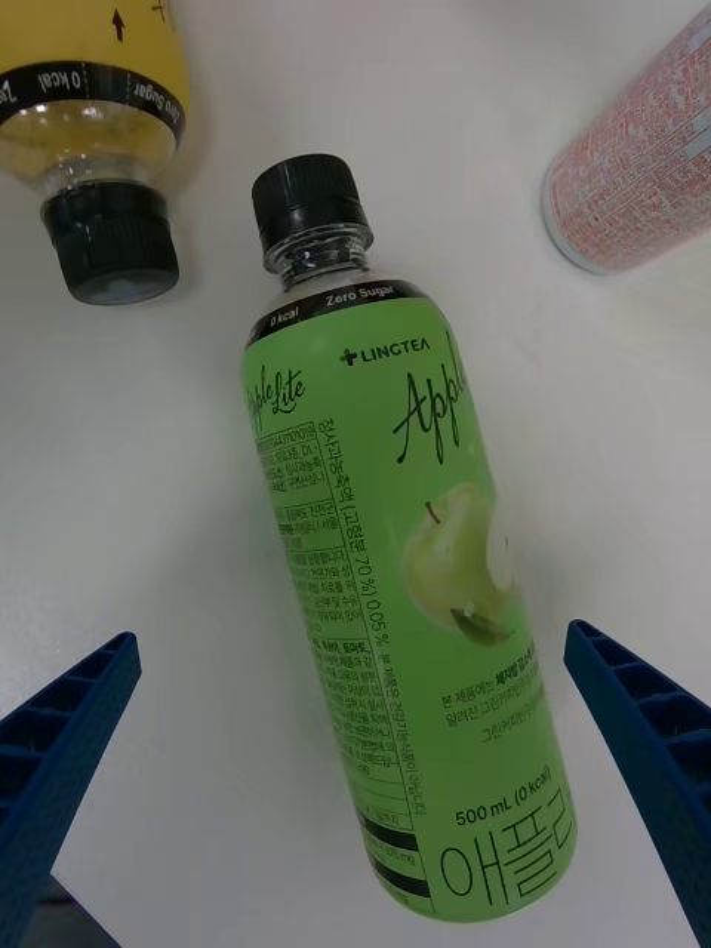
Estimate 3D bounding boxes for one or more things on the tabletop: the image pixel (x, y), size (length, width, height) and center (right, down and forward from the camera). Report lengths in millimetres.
green plastic bottle: [368, 437], [199, 56, 64], [6, 14, 172] mm

